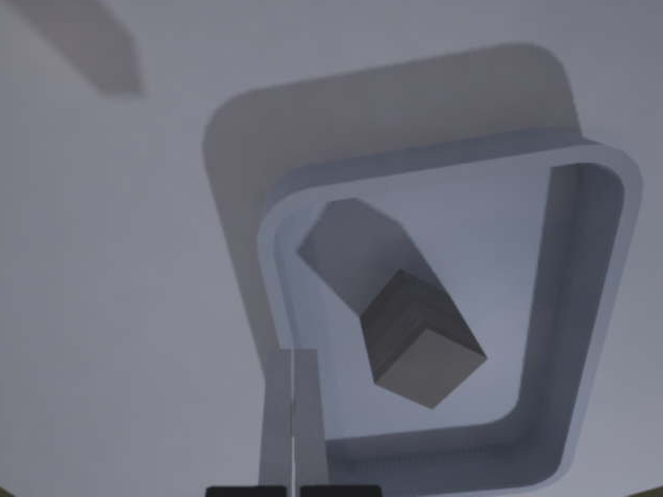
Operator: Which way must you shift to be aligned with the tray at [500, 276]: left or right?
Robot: right
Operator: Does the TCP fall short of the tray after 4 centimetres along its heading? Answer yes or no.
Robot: yes
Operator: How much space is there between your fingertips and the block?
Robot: roughly 6.9 centimetres
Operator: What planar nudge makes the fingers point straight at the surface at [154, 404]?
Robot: 9.5 centimetres left and 12.3 centimetres down
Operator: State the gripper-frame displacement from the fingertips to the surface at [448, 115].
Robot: 7.3 centimetres right, 7.1 centimetres up and 8.7 centimetres forward
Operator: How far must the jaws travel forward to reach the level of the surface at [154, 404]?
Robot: roughly 9.1 centimetres
